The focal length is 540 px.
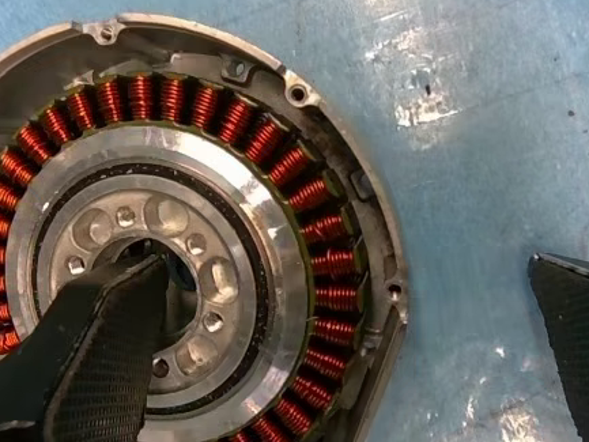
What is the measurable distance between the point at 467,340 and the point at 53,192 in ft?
0.28

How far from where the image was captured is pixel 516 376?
10.8cm

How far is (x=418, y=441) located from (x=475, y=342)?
2.6cm

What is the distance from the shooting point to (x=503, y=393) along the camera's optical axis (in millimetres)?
109

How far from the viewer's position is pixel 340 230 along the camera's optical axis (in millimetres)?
95

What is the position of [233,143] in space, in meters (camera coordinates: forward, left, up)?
(0.094, 0.011, 0.013)

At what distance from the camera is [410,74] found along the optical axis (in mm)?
107

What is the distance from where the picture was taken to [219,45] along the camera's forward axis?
3.84 inches

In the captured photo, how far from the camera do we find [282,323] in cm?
9.6

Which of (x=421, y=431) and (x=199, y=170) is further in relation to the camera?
(x=421, y=431)

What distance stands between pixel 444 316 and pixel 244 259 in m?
0.04

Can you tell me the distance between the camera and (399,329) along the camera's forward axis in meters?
0.10

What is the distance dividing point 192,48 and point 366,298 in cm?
5.7

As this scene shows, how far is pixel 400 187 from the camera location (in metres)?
0.11

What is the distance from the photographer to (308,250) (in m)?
0.10

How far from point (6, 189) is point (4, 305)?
0.02m

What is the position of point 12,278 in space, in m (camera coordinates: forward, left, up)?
(0.103, 0.054, -0.011)

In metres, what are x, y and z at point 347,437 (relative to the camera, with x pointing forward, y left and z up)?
(0.101, -0.010, -0.041)

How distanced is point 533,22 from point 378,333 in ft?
0.22

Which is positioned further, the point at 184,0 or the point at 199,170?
the point at 184,0
